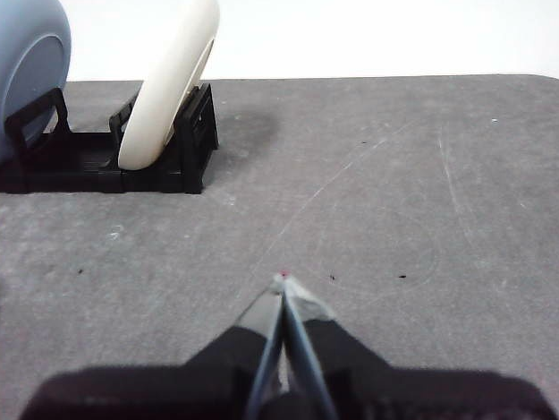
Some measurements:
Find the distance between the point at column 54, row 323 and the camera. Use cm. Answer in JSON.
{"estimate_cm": 27.6}

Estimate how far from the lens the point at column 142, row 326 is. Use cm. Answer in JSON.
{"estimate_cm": 27.2}

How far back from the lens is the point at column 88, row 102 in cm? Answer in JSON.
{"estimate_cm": 66.2}

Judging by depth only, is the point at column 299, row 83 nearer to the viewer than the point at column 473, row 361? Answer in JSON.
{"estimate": false}

